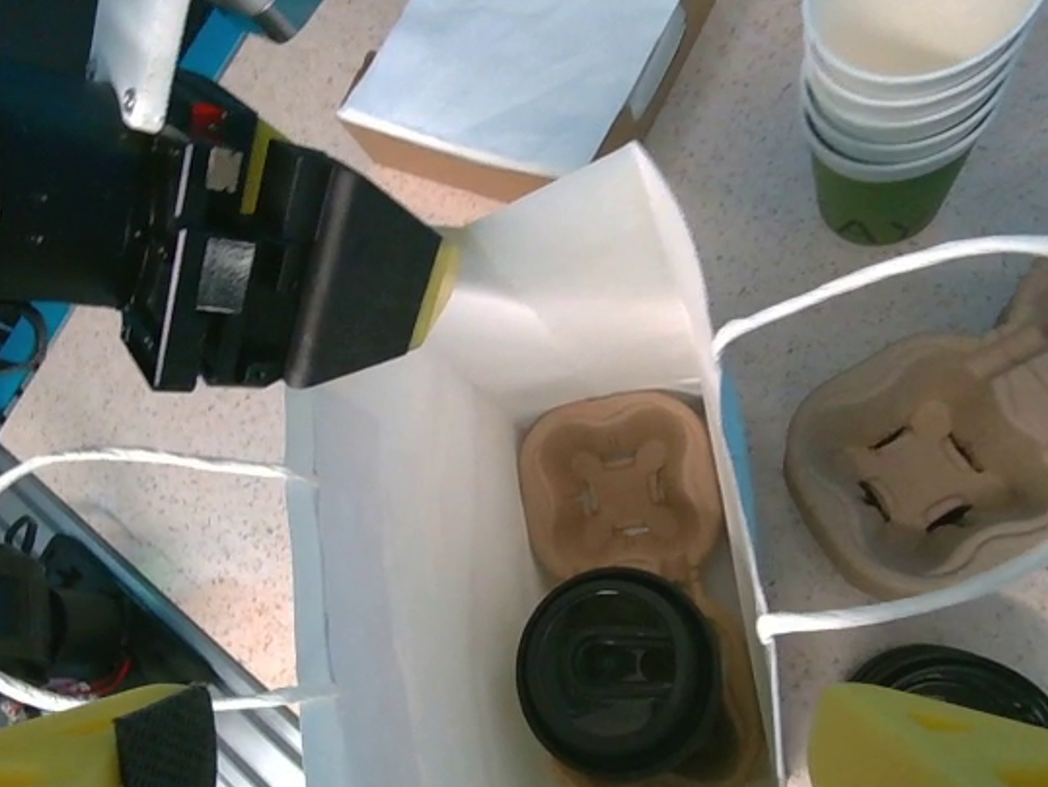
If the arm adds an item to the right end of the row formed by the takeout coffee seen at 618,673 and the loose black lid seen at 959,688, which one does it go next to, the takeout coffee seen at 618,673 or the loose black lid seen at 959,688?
The loose black lid

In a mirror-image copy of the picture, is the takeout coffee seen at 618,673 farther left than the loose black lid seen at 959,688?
No

